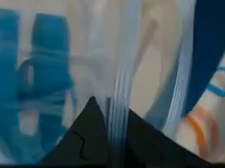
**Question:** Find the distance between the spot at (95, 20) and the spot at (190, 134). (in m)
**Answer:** 0.140

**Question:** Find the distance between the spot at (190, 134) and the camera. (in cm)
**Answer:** 26.8

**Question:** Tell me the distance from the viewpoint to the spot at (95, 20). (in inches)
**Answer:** 9.2

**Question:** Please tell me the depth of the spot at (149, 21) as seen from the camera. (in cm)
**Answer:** 27.7

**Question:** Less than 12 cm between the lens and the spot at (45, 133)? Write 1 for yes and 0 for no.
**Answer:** 0

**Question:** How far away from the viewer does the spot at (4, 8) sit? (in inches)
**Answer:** 7.8

